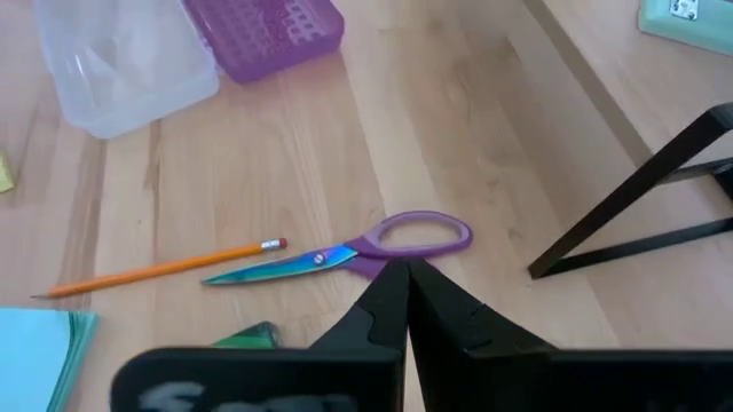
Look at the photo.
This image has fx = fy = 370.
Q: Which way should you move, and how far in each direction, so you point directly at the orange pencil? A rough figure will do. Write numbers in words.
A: Left by seven inches / down by four inches
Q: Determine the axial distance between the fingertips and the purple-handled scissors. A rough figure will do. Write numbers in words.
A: Six inches
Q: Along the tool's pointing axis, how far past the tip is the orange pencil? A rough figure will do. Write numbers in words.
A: Six inches
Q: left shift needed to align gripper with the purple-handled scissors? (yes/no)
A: Yes
